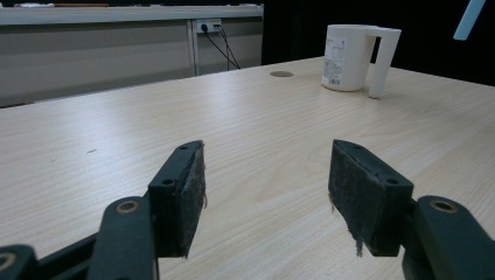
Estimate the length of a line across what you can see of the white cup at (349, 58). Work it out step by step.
True size ≈ 9.8 cm
Edges: (324, 55), (390, 64)
Size in the image = √((390 - 324)² + (64 - 55)²) = 67 px
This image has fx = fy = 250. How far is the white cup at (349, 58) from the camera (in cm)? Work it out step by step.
Distance from the camera = focal length · true size / size in the image = 250 · 9.8 / 67 = 36.6 cm
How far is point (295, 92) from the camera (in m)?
0.412
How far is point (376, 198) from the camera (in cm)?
7.2
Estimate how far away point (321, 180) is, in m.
0.212
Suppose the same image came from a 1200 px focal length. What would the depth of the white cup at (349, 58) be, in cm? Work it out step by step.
Distance from the camera = focal length · true size / size in the image = 1200 · 9.8 / 67 = 175.5 cm
